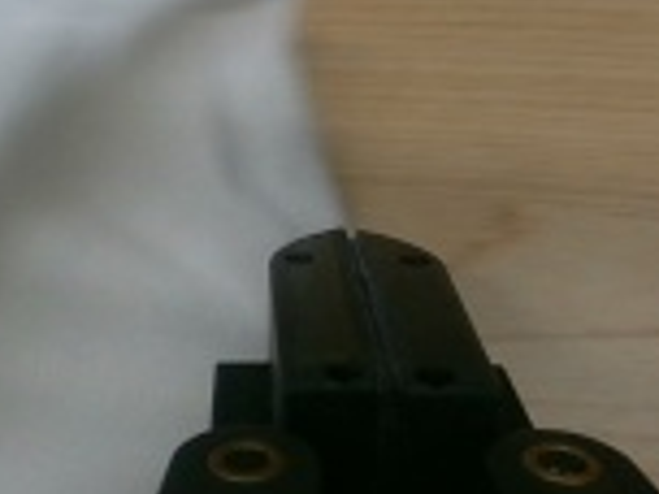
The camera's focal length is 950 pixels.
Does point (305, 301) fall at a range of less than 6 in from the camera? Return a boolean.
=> True
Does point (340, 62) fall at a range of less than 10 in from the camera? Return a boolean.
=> True
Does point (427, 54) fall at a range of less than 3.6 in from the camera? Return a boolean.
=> False
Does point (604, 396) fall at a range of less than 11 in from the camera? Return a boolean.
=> True
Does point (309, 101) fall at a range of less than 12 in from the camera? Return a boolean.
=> True
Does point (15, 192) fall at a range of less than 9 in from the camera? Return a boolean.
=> True
